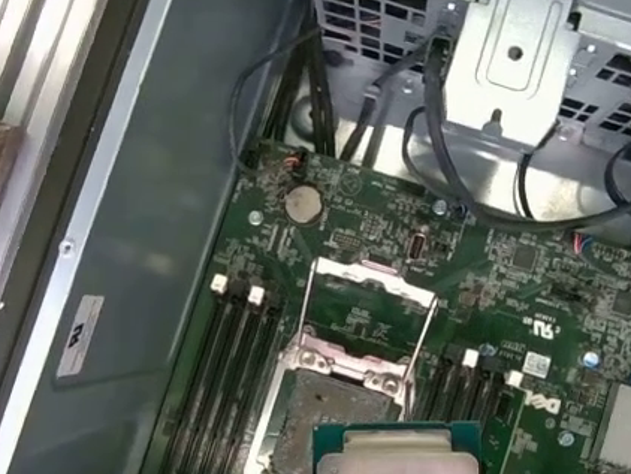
the surface at (x=171, y=329) range from camera: 12 in
further back: the surface at (x=407, y=69) or the surface at (x=139, y=352): The surface at (x=407, y=69)
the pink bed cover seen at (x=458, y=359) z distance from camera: Not found
